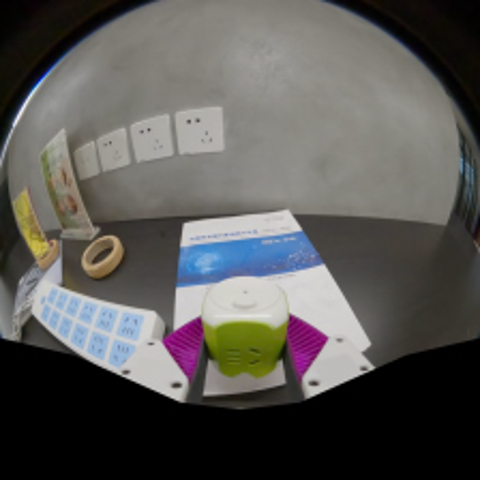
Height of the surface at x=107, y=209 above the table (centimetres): 4.2
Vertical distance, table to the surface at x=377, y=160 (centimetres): 15.0
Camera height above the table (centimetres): 21.6
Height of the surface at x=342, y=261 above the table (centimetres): 0.0
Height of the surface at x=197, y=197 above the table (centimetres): 4.6
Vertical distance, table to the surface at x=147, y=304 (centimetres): 0.0
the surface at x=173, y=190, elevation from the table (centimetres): 6.8
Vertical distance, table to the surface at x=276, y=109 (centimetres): 22.2
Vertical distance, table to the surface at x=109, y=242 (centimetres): 1.6
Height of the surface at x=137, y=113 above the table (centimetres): 25.1
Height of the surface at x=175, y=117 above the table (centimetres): 22.1
